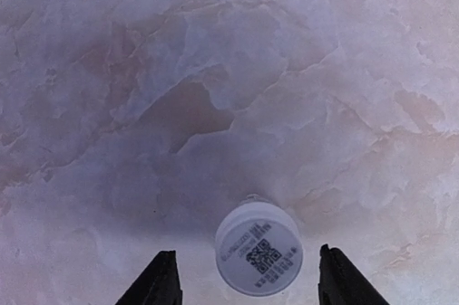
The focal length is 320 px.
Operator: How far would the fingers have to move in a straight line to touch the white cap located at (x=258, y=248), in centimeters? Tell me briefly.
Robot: roughly 1.4 centimetres
